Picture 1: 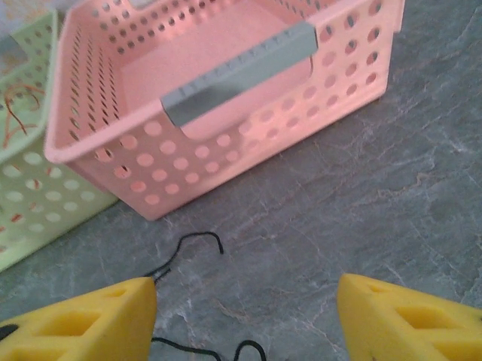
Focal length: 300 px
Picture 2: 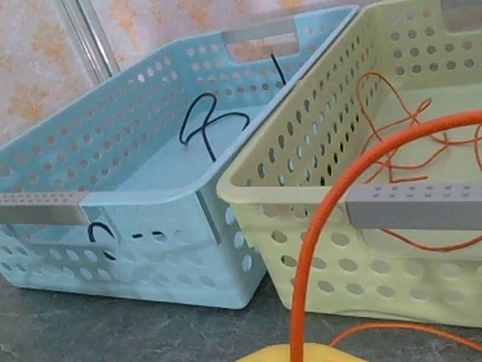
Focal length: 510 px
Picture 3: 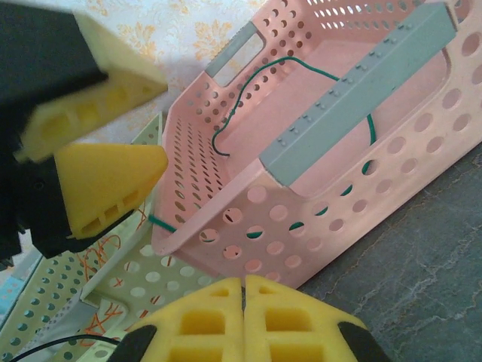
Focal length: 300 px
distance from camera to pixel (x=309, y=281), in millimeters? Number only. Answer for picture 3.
166
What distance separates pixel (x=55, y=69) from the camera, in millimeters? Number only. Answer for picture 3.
88
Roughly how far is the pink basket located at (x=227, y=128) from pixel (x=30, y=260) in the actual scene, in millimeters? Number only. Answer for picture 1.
192
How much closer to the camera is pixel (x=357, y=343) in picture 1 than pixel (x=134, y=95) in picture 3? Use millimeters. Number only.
34
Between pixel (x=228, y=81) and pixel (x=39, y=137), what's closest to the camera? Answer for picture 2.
pixel (x=39, y=137)
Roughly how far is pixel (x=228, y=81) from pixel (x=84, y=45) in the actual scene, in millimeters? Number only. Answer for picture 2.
331
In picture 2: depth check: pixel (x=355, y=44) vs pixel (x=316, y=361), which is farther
pixel (x=355, y=44)
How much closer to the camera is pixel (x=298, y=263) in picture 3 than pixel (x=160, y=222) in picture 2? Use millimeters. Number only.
87
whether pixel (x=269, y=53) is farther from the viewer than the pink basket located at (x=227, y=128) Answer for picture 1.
No
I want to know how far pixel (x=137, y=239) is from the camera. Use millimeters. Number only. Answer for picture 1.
204
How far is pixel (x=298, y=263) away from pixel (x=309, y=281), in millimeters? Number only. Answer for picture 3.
21
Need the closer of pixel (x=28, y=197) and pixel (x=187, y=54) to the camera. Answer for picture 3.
pixel (x=28, y=197)
